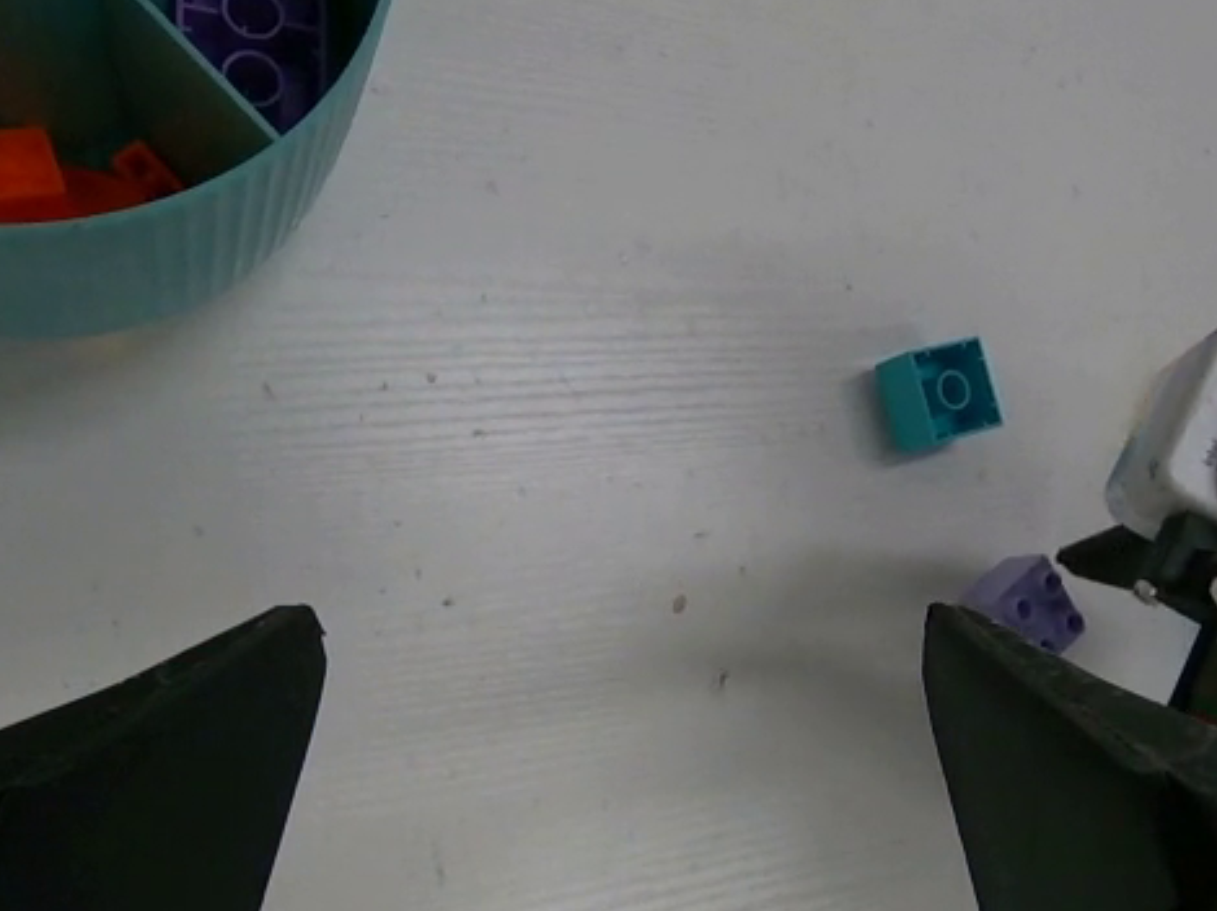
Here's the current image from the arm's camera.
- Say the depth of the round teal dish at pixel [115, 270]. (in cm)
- It's 18.9 cm away.
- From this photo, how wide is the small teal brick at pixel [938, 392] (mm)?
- Around 38 mm, I'd say.
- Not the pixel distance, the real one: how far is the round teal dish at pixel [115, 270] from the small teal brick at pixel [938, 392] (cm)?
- Around 24.3 cm.
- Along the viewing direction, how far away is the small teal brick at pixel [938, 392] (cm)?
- That's 33.3 cm.
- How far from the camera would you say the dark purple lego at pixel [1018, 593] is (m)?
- 0.340 m, roughly.
